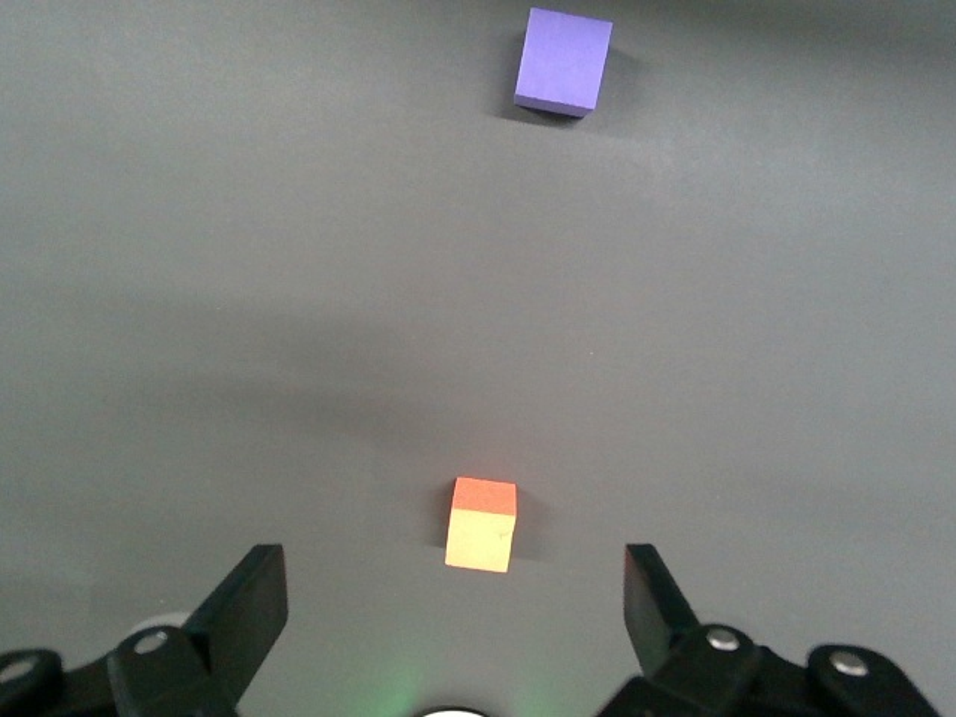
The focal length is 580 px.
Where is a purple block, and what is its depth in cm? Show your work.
Pixel: (563, 61)
Edge pixels: (522, 56), (602, 71)
Apparent size = √((602 − 522)² + (71 − 56)²) = 81 px
True size ≈ 6.1 cm
Depth = focal length × true size ÷ apparent size = 580 × 6.1 ÷ 81 = 43.7 cm
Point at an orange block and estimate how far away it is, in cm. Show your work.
Pixel: (483, 525)
Edge pixels: (475, 570), (488, 480)
Apparent size = √((488 − 475)² + (570 − 480)²) = 91 px
True size ≈ 8.6 cm
Depth = focal length × true size ÷ apparent size = 580 × 8.6 ÷ 91 = 54.8 cm
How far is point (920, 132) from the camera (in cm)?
47.8
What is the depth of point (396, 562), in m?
0.617
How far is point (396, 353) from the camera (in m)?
0.552
